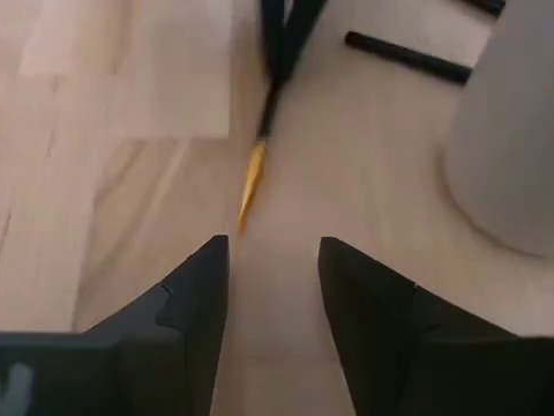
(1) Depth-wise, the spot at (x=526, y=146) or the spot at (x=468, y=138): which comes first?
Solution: The spot at (x=526, y=146) is closer.
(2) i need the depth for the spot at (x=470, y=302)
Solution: Maybe 115 millimetres.
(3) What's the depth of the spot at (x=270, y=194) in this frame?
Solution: The depth is 128 millimetres.
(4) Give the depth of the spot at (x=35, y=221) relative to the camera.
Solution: Roughly 120 millimetres.
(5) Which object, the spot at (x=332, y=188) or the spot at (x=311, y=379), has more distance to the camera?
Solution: The spot at (x=332, y=188), it's more distant.
